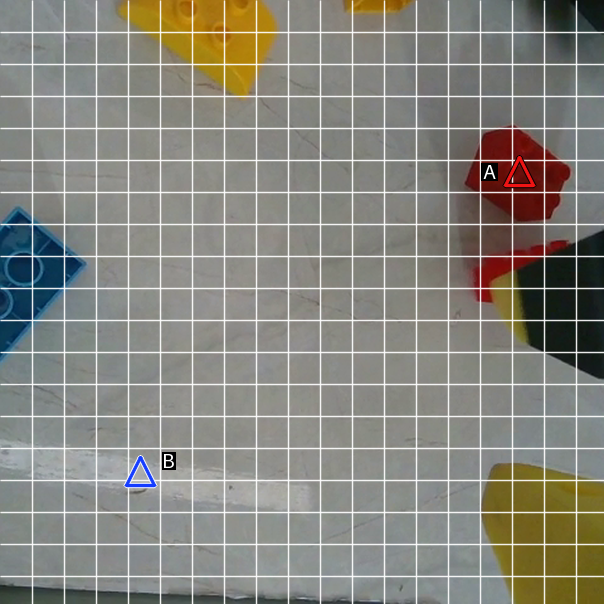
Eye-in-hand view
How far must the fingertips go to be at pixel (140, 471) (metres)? Approximately 0.141 metres.
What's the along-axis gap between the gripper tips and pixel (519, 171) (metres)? 0.191 metres.
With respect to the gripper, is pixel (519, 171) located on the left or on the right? Going by the photo, right.
